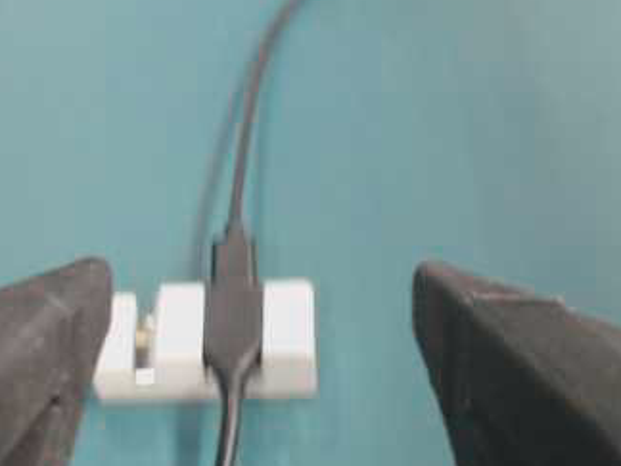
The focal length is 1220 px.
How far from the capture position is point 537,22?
47.4cm

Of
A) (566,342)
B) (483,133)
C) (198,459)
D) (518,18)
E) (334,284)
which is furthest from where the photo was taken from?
(518,18)

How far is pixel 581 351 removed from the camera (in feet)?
0.357

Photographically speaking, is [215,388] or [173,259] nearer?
[215,388]

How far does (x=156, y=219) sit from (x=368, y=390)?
9.8cm

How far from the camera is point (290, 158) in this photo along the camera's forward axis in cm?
43.1

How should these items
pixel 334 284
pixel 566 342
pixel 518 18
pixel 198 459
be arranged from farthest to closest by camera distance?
1. pixel 518 18
2. pixel 334 284
3. pixel 198 459
4. pixel 566 342

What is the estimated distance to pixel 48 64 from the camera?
0.466 metres

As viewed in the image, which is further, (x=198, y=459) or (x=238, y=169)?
(x=238, y=169)

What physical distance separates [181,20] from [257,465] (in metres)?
0.202

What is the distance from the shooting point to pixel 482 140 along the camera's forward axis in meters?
0.434

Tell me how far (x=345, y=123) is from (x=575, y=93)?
0.084 m

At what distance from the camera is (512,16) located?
0.476 metres

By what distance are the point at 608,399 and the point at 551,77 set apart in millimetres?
370

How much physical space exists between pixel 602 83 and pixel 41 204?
0.677 feet

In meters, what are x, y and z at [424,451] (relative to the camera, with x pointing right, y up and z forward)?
(0.032, -0.062, 0.354)

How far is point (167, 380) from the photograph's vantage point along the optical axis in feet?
1.172

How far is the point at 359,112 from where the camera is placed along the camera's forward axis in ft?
1.459

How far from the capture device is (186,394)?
0.363 metres

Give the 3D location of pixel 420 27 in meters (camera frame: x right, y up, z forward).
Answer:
(0.042, 0.079, 0.474)

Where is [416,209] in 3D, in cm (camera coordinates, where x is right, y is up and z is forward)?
(3.5, 0.8, 41.3)

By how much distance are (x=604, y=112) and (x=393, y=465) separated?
0.533 feet

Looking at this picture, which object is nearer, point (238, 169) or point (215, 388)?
point (215, 388)
